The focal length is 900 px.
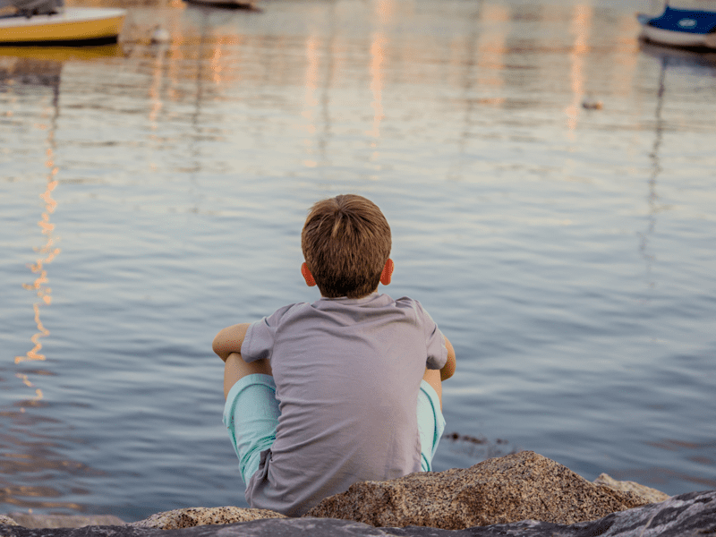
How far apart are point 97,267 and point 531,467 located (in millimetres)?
6855

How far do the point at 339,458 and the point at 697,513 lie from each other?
1.23 m

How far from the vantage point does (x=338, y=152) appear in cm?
1603

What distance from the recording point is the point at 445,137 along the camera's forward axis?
1805 cm

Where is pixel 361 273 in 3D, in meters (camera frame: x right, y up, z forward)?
(0.01, -0.02, 2.90)

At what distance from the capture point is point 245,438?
10.5 feet

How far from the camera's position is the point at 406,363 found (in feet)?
9.64

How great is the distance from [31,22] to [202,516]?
3250cm

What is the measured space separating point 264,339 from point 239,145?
44.1ft

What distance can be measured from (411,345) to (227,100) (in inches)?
783

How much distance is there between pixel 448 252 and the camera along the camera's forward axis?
10000mm

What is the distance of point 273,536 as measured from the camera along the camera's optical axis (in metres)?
2.12

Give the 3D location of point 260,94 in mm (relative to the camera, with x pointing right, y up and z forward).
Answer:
(-2524, 4525, 23500)

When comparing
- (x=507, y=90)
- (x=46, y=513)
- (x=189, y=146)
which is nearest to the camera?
(x=46, y=513)

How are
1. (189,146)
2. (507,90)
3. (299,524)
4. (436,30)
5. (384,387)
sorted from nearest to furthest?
(299,524), (384,387), (189,146), (507,90), (436,30)

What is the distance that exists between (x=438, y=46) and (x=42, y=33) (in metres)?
18.7

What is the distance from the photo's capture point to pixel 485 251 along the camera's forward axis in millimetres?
10133

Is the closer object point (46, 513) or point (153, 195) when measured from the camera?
point (46, 513)

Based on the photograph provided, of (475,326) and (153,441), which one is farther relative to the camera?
(475,326)

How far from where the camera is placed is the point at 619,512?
224cm

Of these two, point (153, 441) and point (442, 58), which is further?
point (442, 58)

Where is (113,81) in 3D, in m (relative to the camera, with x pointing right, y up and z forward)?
(-6.70, 5.11, 24.75)

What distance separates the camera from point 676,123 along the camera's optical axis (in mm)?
21531
